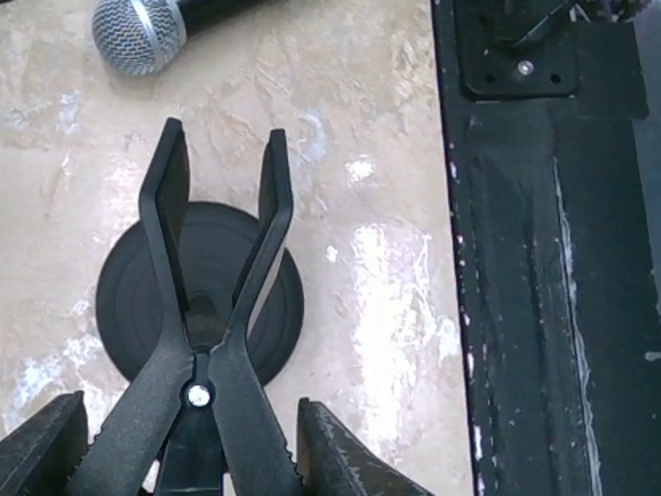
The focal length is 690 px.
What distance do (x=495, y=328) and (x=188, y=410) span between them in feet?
1.020

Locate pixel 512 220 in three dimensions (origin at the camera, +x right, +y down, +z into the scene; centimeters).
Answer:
(10.4, -1.5, 42.4)

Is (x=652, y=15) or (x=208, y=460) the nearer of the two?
(x=208, y=460)

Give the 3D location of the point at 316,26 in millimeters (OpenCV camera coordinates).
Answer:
(-11, -139, 447)

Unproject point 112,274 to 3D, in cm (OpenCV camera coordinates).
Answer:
(-11.5, 1.4, 35.0)

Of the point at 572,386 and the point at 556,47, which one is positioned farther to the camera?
the point at 556,47

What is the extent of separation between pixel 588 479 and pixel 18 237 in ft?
1.126

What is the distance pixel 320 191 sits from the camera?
41.5cm

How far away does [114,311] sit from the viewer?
0.345m

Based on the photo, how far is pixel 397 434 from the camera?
1.248 feet

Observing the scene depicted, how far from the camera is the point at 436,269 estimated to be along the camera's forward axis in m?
0.413

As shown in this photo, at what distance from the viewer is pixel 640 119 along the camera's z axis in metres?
0.454

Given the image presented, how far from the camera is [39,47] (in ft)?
1.348

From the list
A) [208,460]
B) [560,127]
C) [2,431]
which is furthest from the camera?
[560,127]

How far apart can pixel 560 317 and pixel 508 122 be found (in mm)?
122

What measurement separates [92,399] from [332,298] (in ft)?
0.478

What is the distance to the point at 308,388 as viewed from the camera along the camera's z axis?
379 millimetres

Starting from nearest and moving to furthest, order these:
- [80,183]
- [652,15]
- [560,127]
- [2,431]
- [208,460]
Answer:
[208,460] < [2,431] < [80,183] < [560,127] < [652,15]

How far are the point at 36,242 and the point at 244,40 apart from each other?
0.179 m

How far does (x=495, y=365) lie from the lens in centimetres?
39.8

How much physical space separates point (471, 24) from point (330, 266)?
178 millimetres

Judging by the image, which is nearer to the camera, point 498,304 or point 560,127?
point 498,304

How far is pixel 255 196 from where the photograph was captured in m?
0.407
